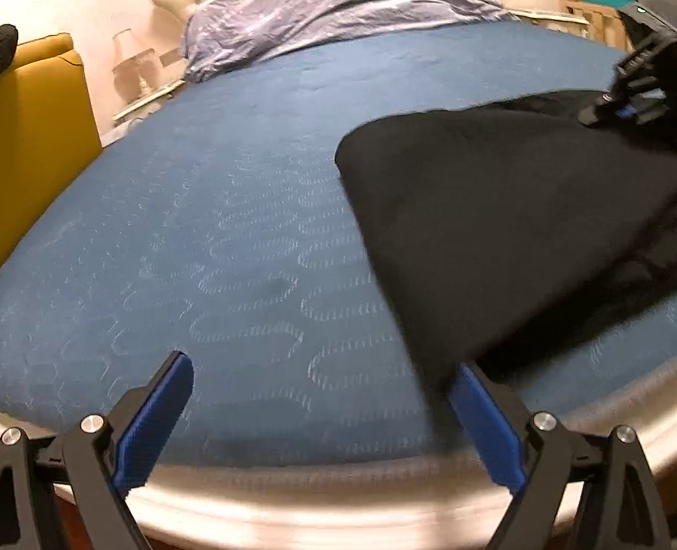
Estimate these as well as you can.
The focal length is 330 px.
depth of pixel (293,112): 424 mm.
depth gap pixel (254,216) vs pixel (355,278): 68 mm.
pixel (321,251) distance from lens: 206 mm.
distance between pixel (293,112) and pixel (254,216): 253 mm.
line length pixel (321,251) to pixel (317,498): 142 mm.
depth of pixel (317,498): 108 mm.
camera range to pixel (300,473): 117 mm.
